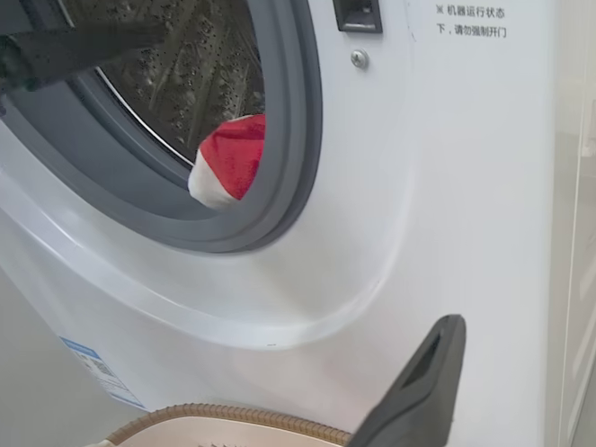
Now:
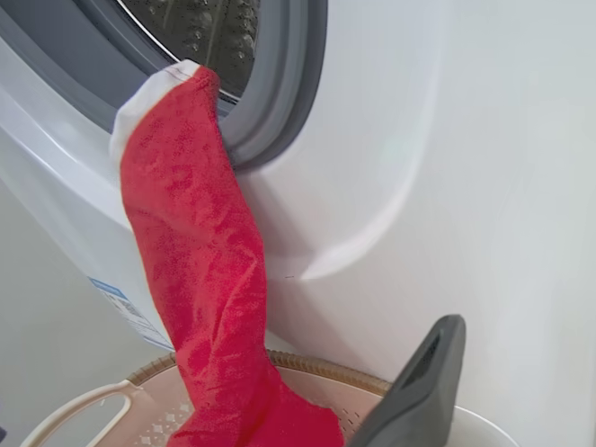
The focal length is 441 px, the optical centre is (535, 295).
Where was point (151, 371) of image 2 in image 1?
[130, 431]
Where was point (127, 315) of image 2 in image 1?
[99, 374]
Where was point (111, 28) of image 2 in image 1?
[112, 122]
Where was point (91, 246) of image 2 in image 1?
[73, 312]
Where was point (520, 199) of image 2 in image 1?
[473, 291]
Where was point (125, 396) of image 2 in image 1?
out of view
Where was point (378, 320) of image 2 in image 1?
[351, 382]
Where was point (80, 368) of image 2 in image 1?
[45, 426]
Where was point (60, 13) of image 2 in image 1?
[67, 111]
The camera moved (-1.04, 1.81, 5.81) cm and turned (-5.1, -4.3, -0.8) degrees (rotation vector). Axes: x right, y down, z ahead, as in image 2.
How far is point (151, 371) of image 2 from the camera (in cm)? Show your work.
Same point in image 1: (130, 431)
Lens distortion: too large to triangulate
Depth ≈ 37.8 cm
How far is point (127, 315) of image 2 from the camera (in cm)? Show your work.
Same point in image 1: (99, 374)
Lens distortion: too large to triangulate
Depth ≈ 52.5 cm
